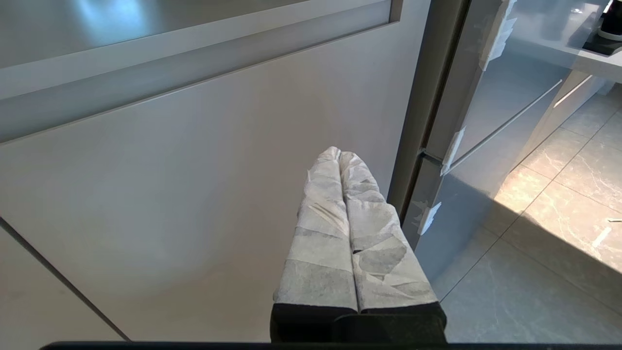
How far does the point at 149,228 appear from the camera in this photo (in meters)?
0.315

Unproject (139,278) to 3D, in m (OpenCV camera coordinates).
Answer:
(-0.184, 0.108, 0.341)

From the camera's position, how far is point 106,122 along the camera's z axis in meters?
0.238

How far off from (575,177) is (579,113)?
2.330ft

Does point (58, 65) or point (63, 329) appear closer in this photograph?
point (58, 65)

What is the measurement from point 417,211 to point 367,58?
40.8 cm

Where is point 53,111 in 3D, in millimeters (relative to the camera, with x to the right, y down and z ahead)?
(-176, -46, 217)

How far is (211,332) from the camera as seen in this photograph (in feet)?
1.645

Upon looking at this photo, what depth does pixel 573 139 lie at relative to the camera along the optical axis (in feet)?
6.333

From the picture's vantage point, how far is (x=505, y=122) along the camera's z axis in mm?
681

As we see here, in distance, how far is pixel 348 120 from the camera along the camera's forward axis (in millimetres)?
440

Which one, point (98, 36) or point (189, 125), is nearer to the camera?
point (98, 36)

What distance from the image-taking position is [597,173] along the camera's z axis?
1.720 m

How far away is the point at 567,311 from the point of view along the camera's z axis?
46.86 inches

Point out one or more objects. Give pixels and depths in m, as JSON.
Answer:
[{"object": "cabinet door", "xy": [194, 184], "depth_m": 0.323}]

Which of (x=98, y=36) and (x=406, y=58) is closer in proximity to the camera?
(x=98, y=36)

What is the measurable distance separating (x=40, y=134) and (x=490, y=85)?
0.561 meters

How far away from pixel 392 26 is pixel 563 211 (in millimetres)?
1645
